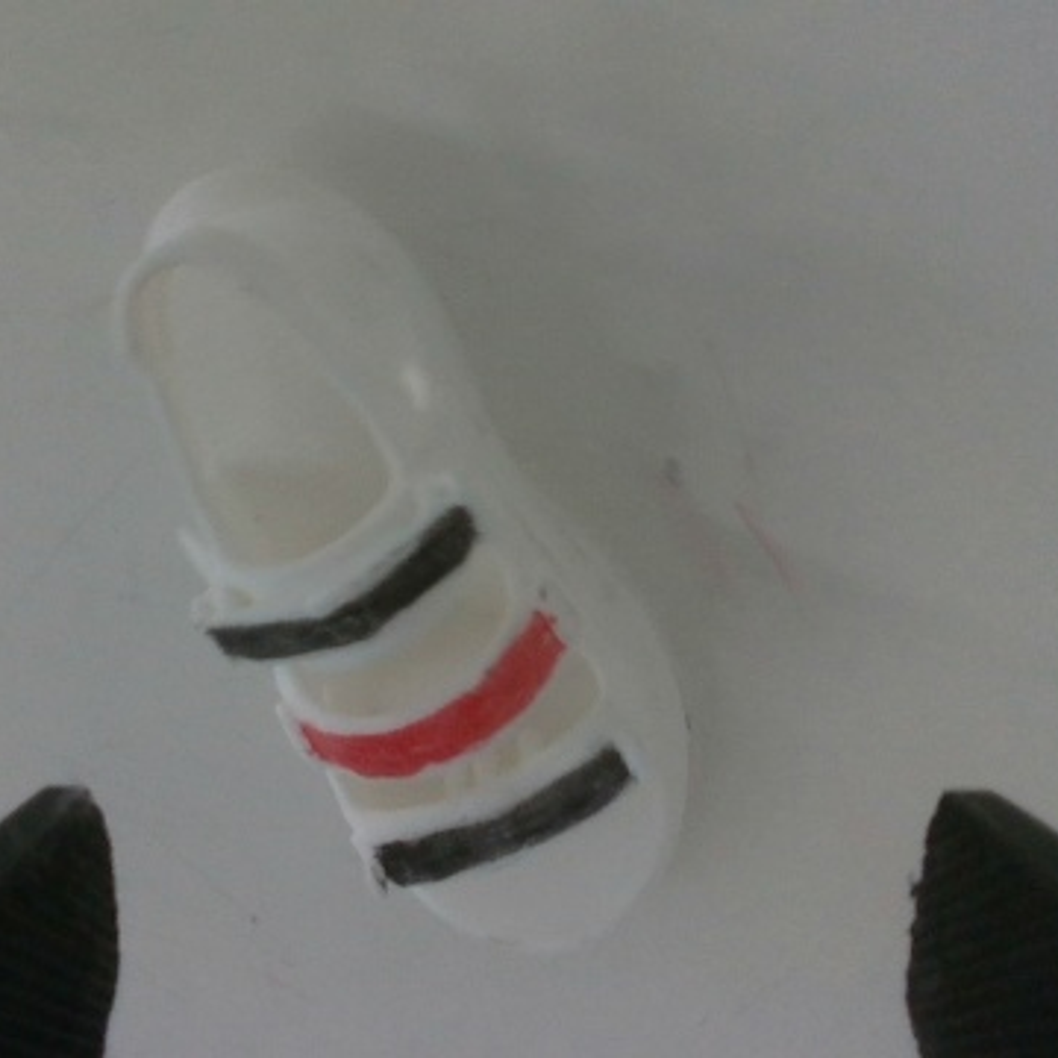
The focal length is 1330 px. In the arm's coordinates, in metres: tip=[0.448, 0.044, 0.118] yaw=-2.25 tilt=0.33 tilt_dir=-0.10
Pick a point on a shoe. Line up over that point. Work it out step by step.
Shoe: at (439, 618)
Going straight down, the gripper lands at: (595, 682)
Gap right in the image ≈ -0.021 m
Gap up in the image ≈ 0.013 m
Image right, in the arm's axes = (cos(yaw), sin(yaw)) = (cos(-2.25), sin(-2.25)) = (-0.628, -0.778)
Image up, in the arm's axes = (-sin(yaw), cos(yaw)) = (0.778, -0.628)
Move = gap right × image right + gap up × image up = -0.021 × (-0.628, -0.778) + 0.013 × (0.778, -0.628) = (0.023, 0.008) m
New position = tip + move = (0.448, 0.044) + (0.023, 0.008) = (0.471, 0.052) m
Length of the move = √(0.023² + 0.008²) = 0.024 m
Lined up before the move (within 0.02 m)? 0.024 ≥ 0.02, so no
